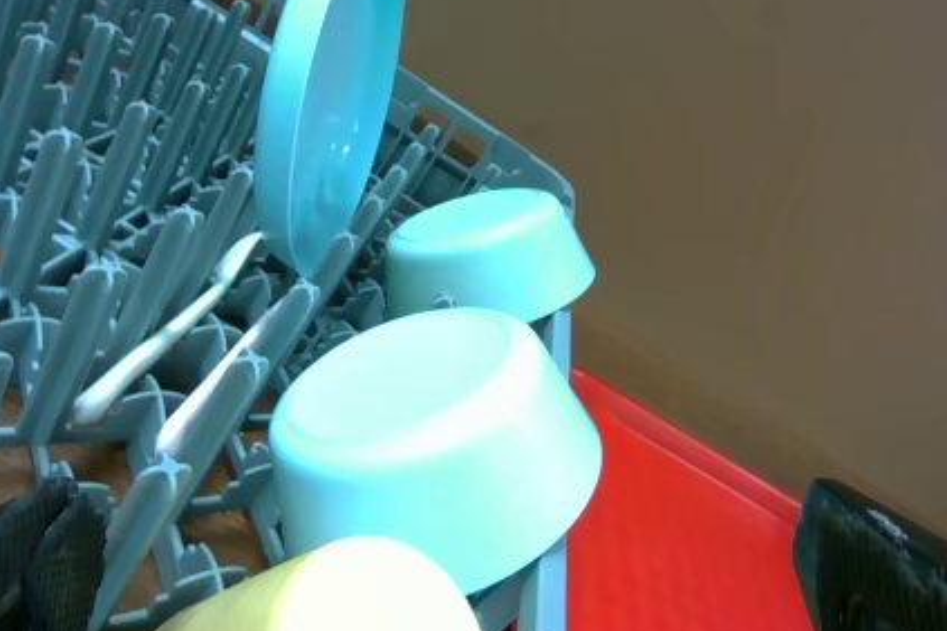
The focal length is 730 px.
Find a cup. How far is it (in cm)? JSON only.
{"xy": [435, 439], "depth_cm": 21.4}
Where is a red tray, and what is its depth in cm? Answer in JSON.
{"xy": [683, 594], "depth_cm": 39.8}
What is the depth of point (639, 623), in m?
0.361
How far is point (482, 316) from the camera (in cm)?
27.5
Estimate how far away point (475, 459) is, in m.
0.213
